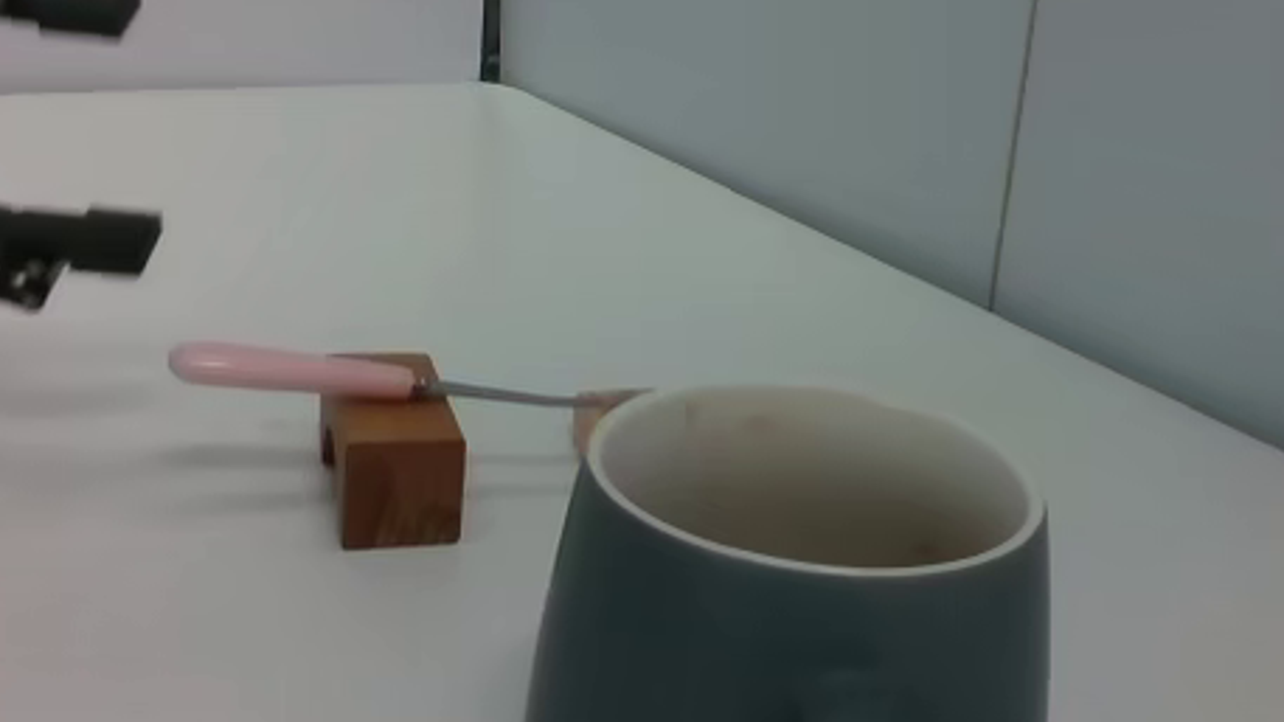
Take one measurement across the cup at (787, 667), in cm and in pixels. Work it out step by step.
Physical size ≈ 8.5 cm
Edge pixels: (535, 667), (1046, 667)
Apparent size = 1046 - 535 = 511 px
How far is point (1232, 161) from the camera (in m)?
0.57
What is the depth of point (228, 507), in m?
0.44
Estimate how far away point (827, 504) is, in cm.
32.3
